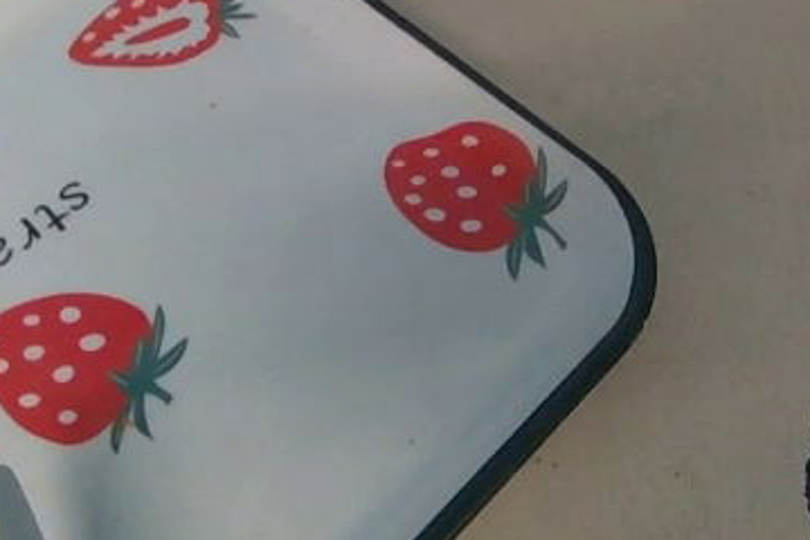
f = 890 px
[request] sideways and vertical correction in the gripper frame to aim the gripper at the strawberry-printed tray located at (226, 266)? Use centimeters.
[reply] Left by 4.9 centimeters, down by 9.1 centimeters
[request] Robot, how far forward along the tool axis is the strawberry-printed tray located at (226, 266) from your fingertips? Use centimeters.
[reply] 16.0 centimeters
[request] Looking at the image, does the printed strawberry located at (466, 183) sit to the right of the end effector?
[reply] Yep
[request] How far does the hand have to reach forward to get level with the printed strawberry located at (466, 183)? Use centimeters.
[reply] 18.5 centimeters
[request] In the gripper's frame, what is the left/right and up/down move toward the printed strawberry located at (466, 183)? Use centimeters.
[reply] Right by 2.8 centimeters, down by 7.5 centimeters
